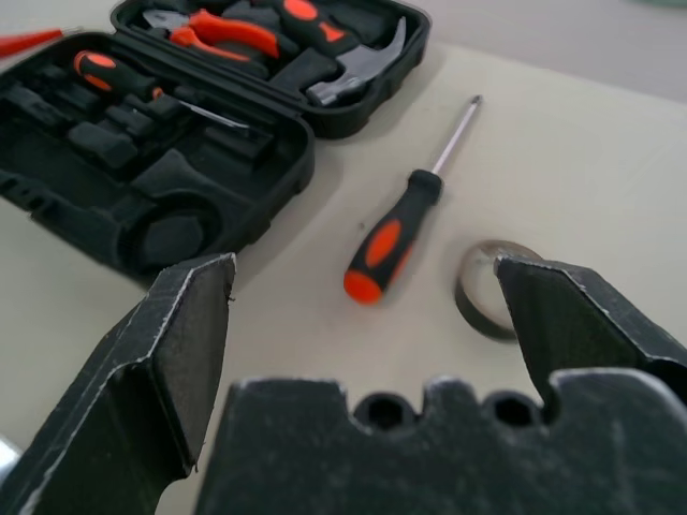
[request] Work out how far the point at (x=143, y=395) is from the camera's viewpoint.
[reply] About 0.060 metres from the camera.
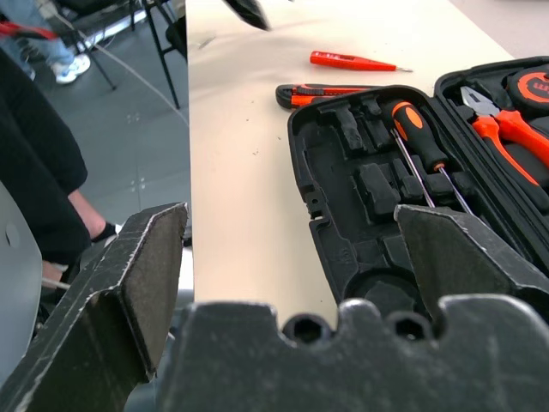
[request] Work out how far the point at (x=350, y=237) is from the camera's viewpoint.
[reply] About 0.268 metres from the camera.
